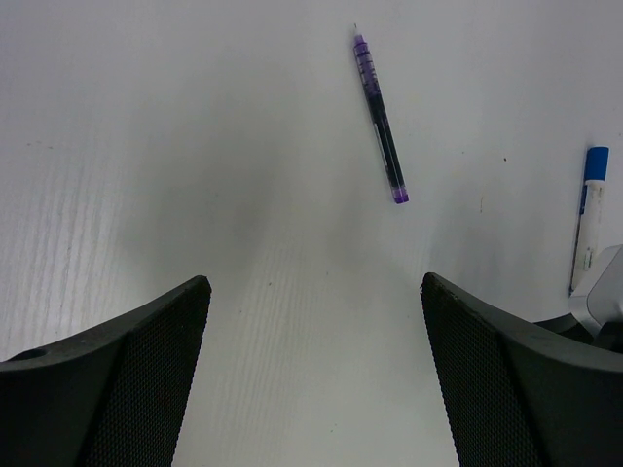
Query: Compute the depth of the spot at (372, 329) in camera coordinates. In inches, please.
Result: 10.7 in.
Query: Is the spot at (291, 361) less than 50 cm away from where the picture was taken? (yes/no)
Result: Yes.
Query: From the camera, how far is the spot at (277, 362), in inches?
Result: 9.6 in.
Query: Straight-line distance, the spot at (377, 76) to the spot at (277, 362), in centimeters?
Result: 20.3 cm.
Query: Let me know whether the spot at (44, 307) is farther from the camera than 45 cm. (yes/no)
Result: No.
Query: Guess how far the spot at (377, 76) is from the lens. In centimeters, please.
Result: 26.1 cm.
